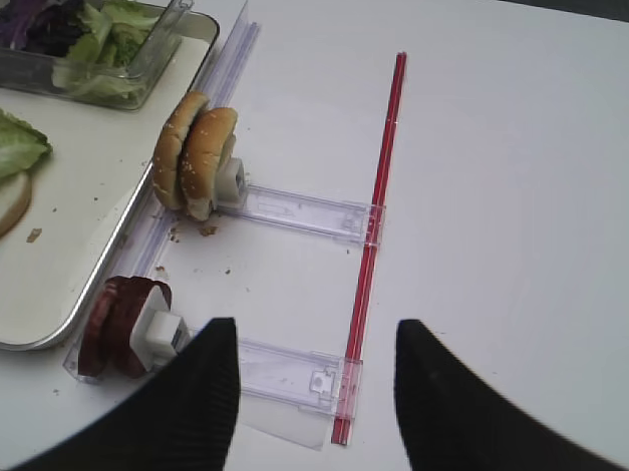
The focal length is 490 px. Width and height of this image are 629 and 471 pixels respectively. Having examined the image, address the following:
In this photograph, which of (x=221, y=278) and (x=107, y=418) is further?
(x=221, y=278)

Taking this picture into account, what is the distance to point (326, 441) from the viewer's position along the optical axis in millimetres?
312

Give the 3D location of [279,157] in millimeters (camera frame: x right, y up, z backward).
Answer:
(-31, 69, -434)

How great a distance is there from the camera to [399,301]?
1.202 ft

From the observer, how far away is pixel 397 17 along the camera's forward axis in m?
0.560

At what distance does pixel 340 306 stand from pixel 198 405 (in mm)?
277

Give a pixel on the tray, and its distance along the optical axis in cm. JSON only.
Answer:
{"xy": [114, 225], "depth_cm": 38.3}

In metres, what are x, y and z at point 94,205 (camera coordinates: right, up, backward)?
(-0.174, 0.024, -0.392)

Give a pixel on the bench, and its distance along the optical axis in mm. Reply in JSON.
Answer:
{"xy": [515, 195], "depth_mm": 428}

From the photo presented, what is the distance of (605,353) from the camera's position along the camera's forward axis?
354 mm

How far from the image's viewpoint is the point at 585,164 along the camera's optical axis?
453 mm

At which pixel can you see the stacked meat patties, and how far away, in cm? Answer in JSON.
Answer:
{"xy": [118, 322], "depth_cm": 28.7}

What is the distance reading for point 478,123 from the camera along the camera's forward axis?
474 mm

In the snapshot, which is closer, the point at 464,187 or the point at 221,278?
the point at 221,278

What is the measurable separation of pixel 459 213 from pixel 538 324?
0.347 feet

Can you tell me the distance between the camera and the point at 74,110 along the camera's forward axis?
0.446 meters

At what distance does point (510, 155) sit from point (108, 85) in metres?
0.367

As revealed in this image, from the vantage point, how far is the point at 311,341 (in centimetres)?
34.5

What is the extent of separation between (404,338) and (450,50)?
19.64 inches

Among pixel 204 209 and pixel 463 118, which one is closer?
pixel 204 209
